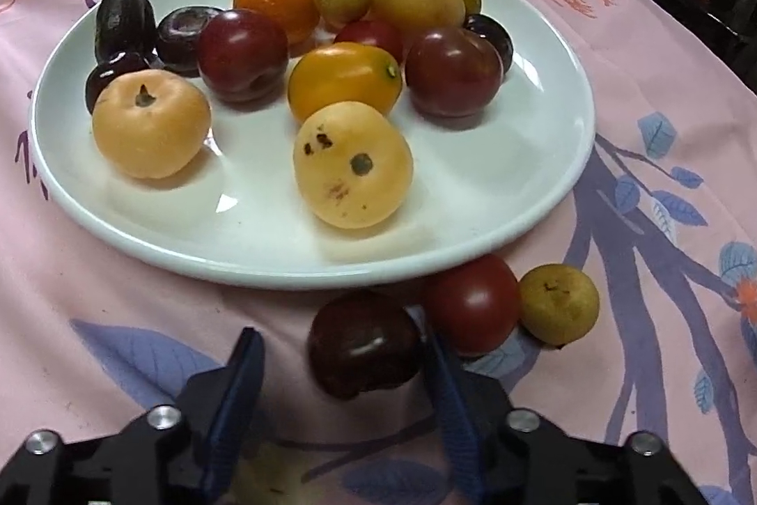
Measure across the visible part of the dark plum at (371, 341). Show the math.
Real size ≈ 3.2 cm
Edge pixels: (306, 357), (418, 330)
Size in pixels = sqrt((418 - 306)^2 + (357 - 330)^2) = 115 px
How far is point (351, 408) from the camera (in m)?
0.118
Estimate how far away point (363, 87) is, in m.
0.141
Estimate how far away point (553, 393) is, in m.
0.120
